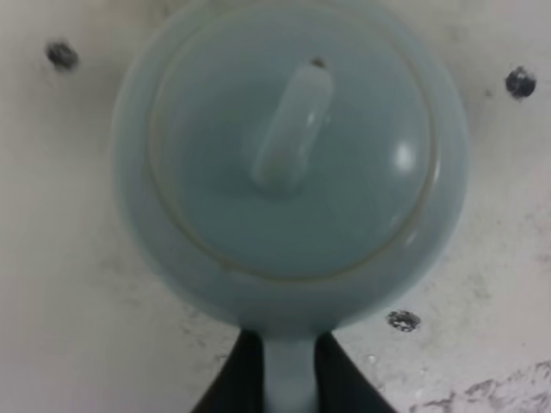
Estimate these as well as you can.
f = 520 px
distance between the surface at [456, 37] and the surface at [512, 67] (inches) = 0.8
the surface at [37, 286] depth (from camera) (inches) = 7.9
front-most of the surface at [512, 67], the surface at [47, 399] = surface at [512, 67]
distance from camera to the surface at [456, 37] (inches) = 7.0
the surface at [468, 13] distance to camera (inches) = 6.9
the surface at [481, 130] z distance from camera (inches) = 7.1
